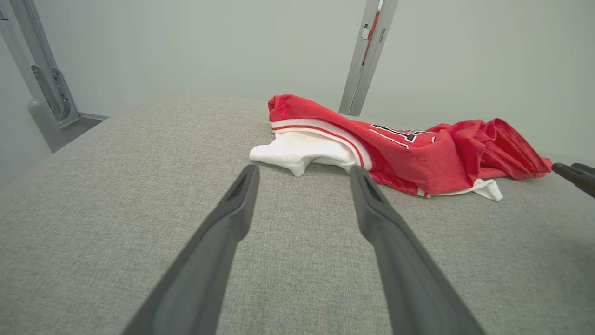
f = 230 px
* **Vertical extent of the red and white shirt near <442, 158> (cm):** 5.5
